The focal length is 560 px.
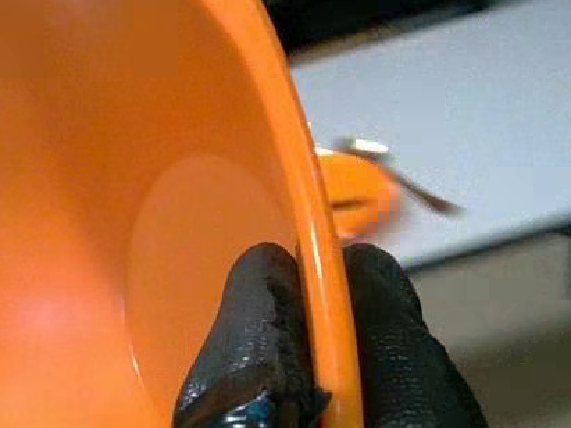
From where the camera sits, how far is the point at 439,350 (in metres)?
0.069

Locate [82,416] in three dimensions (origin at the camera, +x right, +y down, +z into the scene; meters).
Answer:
(-0.067, 0.067, 0.182)

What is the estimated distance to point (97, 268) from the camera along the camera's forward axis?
18.2 centimetres

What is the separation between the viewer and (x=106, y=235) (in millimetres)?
175

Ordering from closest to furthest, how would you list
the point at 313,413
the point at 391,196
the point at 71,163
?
the point at 313,413 < the point at 71,163 < the point at 391,196

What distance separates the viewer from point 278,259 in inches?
3.08

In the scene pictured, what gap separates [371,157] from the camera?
2.041ft

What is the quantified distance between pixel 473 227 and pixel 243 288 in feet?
1.349

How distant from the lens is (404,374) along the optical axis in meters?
0.063

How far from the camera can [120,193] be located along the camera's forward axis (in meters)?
0.162

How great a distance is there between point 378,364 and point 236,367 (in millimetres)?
17

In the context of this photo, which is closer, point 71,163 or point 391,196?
point 71,163

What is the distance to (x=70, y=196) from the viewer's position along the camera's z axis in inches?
6.83

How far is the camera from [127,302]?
0.594ft

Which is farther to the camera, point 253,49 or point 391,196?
point 391,196

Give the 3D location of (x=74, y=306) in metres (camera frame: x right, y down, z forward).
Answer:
(-0.071, 0.031, 0.187)

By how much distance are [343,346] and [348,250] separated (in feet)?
0.085

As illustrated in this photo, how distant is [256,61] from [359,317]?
0.113 ft

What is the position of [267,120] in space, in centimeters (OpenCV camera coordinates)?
(-0.2, -1.1, 6.9)

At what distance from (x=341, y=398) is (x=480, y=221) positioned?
0.426 meters

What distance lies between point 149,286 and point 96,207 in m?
0.029

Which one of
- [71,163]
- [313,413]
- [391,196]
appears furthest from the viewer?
[391,196]
